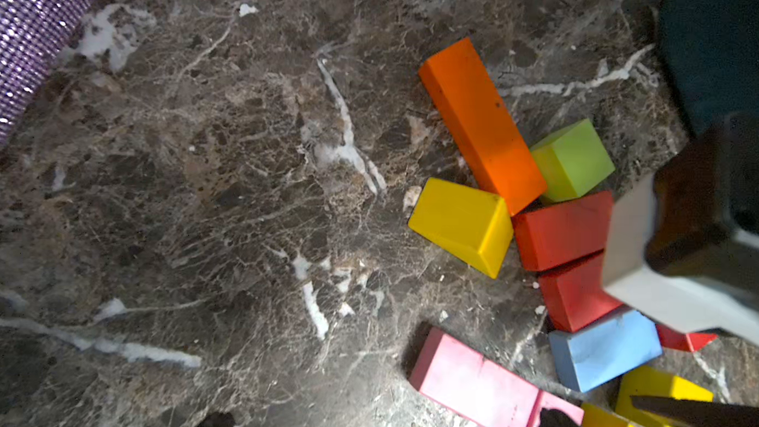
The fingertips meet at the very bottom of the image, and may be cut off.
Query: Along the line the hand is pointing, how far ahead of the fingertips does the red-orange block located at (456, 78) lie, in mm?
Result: I'd say 138 mm.
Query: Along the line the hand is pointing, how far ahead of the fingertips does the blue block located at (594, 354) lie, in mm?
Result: I'd say 81 mm.
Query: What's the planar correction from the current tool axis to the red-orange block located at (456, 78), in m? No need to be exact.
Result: Shift 0.04 m to the right and 0.06 m up.
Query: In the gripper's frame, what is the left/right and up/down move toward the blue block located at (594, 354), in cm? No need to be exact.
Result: The sideways and vertical offset from the gripper's axis to the blue block located at (594, 354) is 11 cm to the right and 6 cm down.
